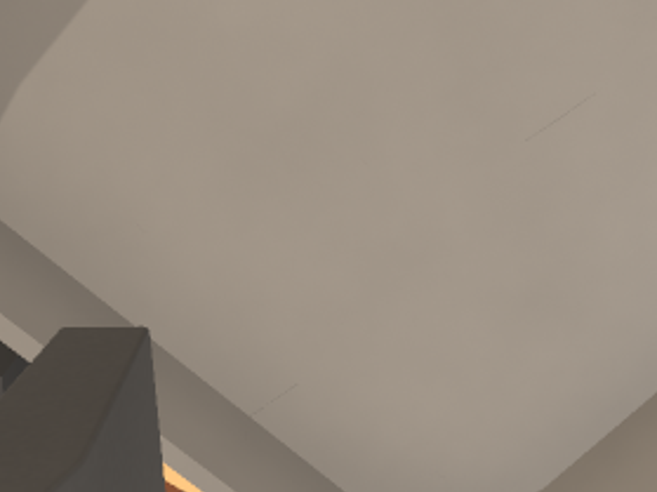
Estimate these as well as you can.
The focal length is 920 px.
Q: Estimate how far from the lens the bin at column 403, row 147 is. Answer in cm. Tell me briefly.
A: Roughly 31.1 cm.
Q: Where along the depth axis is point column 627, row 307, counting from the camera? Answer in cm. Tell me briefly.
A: Somewhere near 32.9 cm.
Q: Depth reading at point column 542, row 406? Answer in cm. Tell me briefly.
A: I'd estimate 34.3 cm.
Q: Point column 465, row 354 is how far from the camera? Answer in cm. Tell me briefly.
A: It's about 33.6 cm away.
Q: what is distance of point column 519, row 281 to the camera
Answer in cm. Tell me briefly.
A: Its depth is about 32.6 cm.
